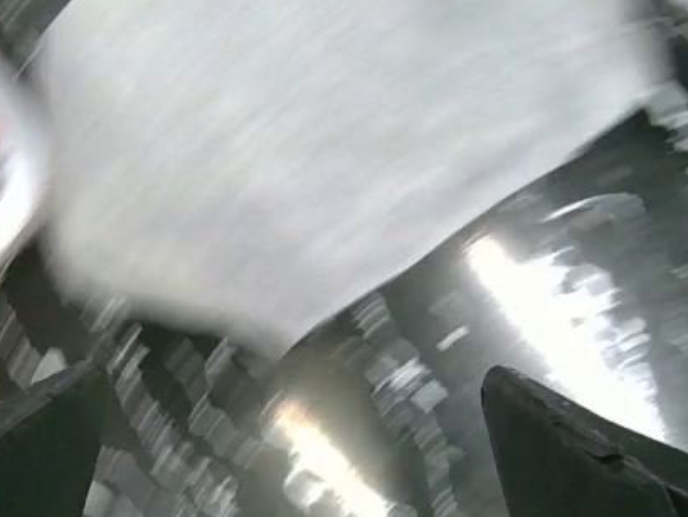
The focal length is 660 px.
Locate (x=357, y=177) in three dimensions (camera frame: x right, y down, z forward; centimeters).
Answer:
(0.6, -4.1, 34.1)

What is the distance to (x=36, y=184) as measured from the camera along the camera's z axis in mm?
259

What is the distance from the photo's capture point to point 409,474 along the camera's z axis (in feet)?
1.119

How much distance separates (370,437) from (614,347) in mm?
132

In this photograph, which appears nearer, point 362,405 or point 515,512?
point 515,512

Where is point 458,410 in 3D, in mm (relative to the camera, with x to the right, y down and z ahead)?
(59, 79, 341)

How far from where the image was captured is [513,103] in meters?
0.344

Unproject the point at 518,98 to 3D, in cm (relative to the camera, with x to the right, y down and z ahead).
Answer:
(8.8, -8.1, 34.4)

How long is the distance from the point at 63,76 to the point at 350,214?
0.178 m

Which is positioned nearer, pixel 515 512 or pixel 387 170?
pixel 515 512

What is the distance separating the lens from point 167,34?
355 mm

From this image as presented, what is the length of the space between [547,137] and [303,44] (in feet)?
0.441

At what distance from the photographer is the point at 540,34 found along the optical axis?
0.345 meters

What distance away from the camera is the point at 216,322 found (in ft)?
1.130

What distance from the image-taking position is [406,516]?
0.340m

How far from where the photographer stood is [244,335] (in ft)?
1.132

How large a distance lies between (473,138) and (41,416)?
0.278 metres

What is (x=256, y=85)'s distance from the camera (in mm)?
348

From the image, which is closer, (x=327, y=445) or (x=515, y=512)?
(x=515, y=512)

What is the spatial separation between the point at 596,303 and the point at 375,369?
116 mm

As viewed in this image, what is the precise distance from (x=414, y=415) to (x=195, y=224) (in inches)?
5.98
